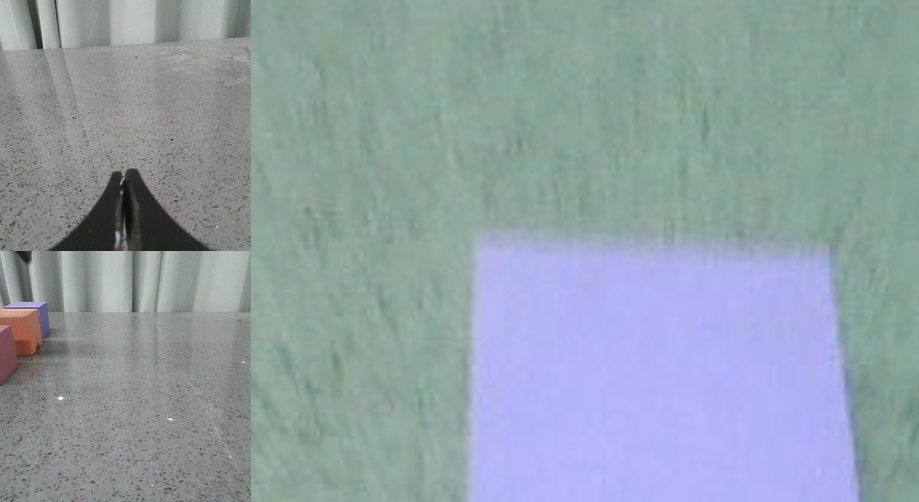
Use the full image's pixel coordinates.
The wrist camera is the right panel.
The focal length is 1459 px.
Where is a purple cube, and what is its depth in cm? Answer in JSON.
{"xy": [657, 470], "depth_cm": 22.1}
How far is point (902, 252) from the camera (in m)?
0.330
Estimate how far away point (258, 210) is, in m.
0.317
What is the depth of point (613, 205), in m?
0.328
